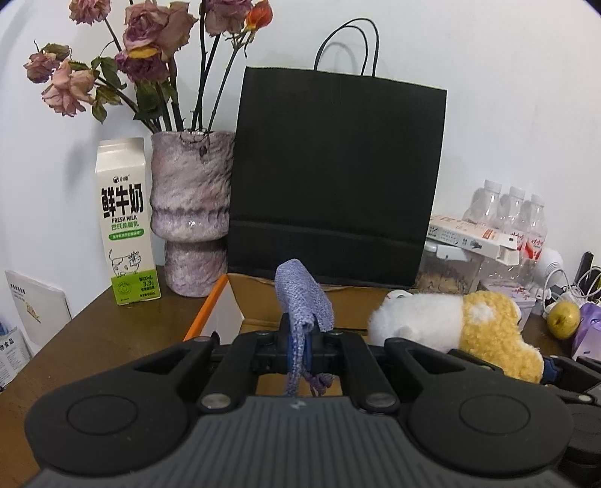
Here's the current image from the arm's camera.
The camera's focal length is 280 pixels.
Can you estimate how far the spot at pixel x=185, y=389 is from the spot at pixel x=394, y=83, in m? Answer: Approximately 0.34 m.
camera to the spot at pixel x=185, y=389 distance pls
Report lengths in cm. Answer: 7 cm.
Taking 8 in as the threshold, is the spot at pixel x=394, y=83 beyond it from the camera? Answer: Yes
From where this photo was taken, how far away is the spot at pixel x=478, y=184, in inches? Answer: Maybe 16 in.
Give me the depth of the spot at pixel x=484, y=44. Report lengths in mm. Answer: 311 mm or so.
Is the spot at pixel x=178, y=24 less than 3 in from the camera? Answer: No
